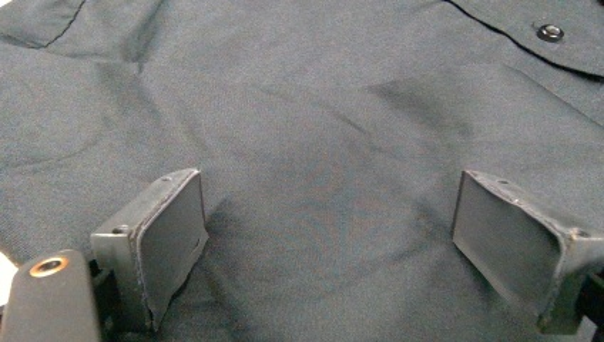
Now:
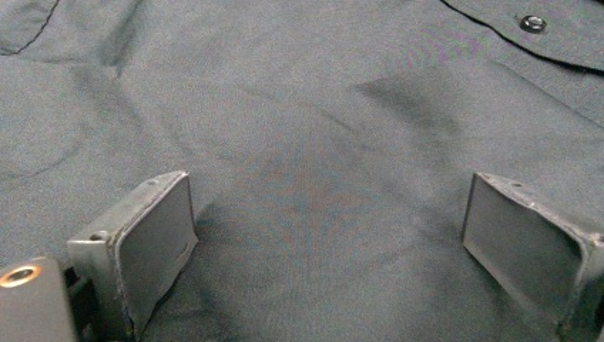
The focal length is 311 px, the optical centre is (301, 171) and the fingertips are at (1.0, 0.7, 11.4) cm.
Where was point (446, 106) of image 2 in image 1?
[460, 109]
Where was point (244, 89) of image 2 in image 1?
[260, 88]
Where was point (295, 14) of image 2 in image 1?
[312, 17]
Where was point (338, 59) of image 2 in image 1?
[353, 61]
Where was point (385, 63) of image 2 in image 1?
[400, 66]
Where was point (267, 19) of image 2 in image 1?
[284, 21]
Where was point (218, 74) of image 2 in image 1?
[236, 73]
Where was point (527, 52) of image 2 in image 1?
[544, 60]
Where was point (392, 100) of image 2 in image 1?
[405, 102]
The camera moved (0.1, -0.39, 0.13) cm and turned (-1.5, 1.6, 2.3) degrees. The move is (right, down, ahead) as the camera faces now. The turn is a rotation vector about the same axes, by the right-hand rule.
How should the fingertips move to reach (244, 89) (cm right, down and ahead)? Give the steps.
In image 1: (260, 88)
Lens distortion: small
Without the rotation = (260, 88) rotated by (1.5, -1.6, -2.3) degrees = (247, 81)
Parallax in y = 81 - 89 = -8 px, too small to triangulate
Depth by eye ~ 12.4 cm
Right of the camera = (x - centre x) * depth / focal length = (244 - 301) * 12.4 / 311 = -2.3 cm
Down from the camera = (y - centre y) * depth / focal length = (89 - 171) * 12.4 / 311 = -3.3 cm
Offset = (right, down, depth) - fingertips = (-2.3, -3.3, 12.4) - (1.0, 0.7, 11.4) = (-3.3, -4.0, 1.0) cm
Would the fingertips close on that exact spot? no
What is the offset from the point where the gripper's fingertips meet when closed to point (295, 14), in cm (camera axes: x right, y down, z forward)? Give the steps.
In image 1: (312, 17)
Lens distortion: small
Without the rotation = (312, 17) rotated by (1.5, -1.6, -2.3) degrees = (297, 7)
Parallax in y = 7 - 14 = -7 px, too small to triangulate
Depth by eye ~ 14.8 cm
Right of the camera = (x - centre x) * depth / focal length = (295 - 301) * 14.8 / 311 = -0.3 cm
Down from the camera = (y - centre y) * depth / focal length = (14 - 171) * 14.8 / 311 = -7.5 cm
Offset = (right, down, depth) - fingertips = (-0.3, -7.5, 14.8) - (1.0, 0.7, 11.4) = (-1.3, -8.2, 3.4) cm
Would the fingertips close on that exact spot? no
